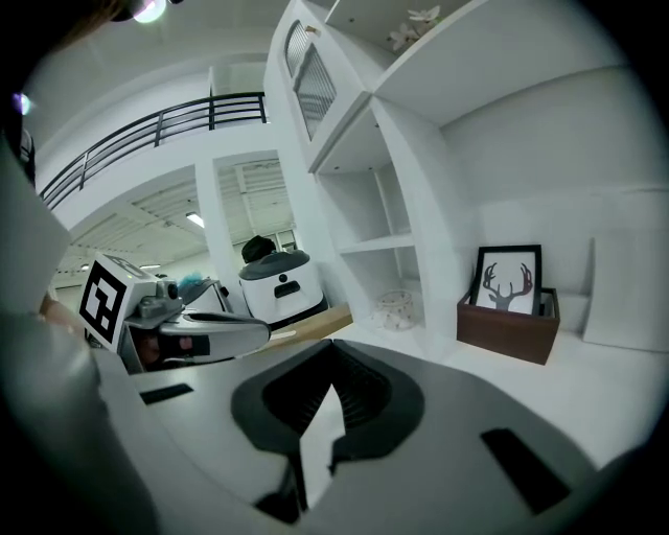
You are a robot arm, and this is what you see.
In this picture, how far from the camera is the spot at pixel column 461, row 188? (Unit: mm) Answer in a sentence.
The spot at pixel column 461, row 188 is at a depth of 290 mm.
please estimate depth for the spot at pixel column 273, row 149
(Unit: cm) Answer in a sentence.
The spot at pixel column 273, row 149 lies at roughly 160.5 cm from the camera.
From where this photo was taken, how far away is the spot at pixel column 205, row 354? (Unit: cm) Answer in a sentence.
In camera coordinates, the spot at pixel column 205, row 354 has a depth of 10.2 cm.
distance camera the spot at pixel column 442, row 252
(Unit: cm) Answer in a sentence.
The spot at pixel column 442, row 252 lies at roughly 24.6 cm from the camera.
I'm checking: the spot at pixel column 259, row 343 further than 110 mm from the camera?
yes
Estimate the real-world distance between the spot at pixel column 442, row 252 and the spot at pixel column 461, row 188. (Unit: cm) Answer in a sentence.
The estimated distance from the spot at pixel column 461, row 188 to the spot at pixel column 442, row 252 is 19.4 cm.
